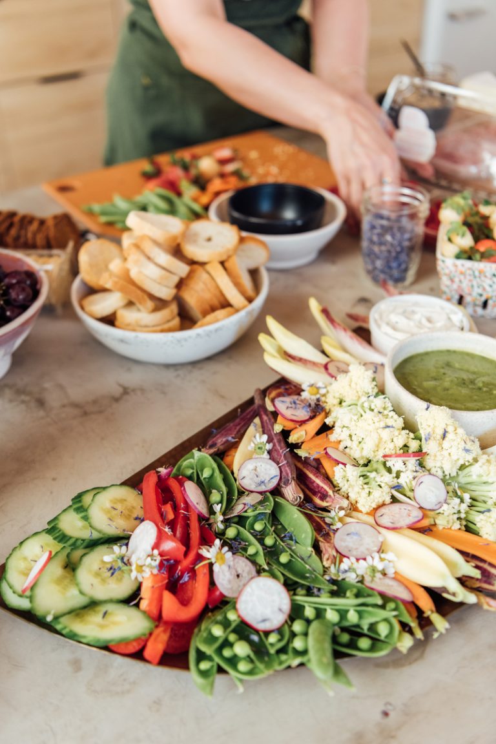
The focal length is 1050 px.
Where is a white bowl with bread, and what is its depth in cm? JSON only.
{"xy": [168, 288], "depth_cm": 95.6}
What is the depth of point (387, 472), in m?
0.790
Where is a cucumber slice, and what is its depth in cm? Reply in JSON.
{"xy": [104, 624], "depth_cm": 71.4}
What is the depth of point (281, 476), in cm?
80.3
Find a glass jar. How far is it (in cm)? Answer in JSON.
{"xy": [393, 232], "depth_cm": 105.8}
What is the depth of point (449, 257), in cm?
101.2
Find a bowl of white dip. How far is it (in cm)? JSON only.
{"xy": [413, 319], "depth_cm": 95.2}
